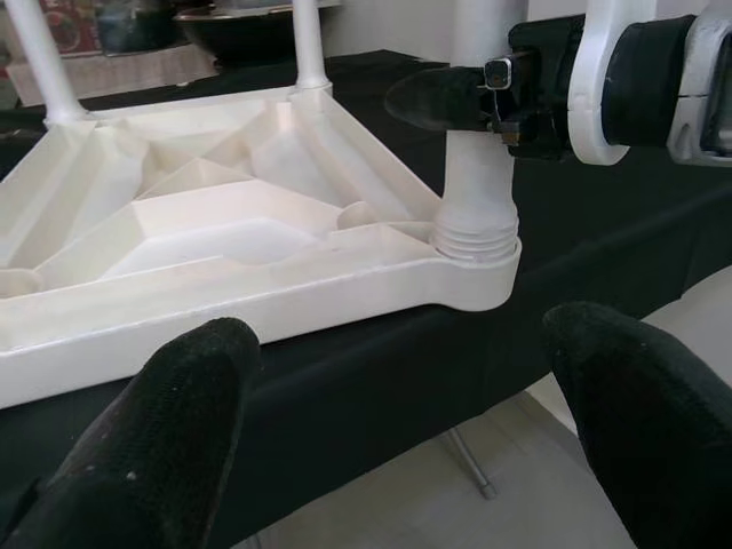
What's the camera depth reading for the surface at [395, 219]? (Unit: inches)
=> 14.5 in.
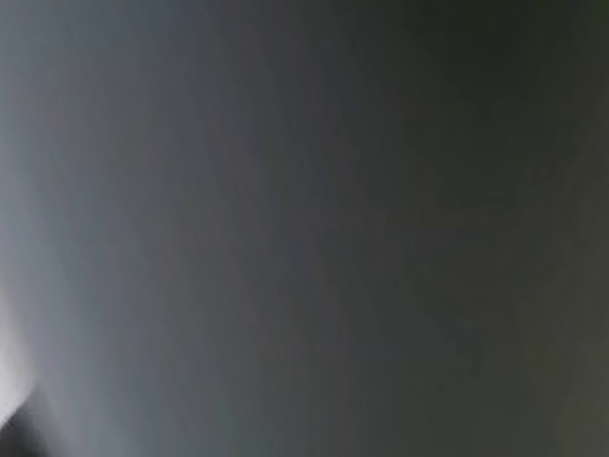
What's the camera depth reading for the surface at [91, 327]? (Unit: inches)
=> 2.4 in.
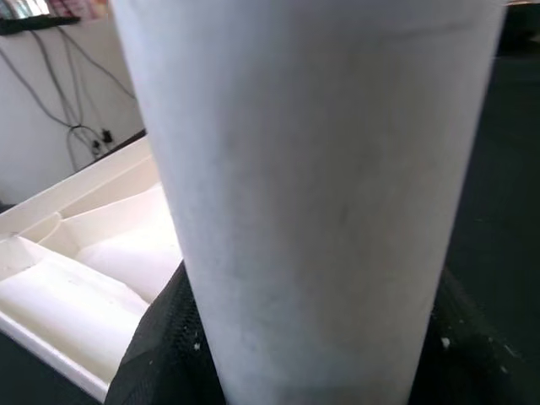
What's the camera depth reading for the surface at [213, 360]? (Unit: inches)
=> 2.5 in.
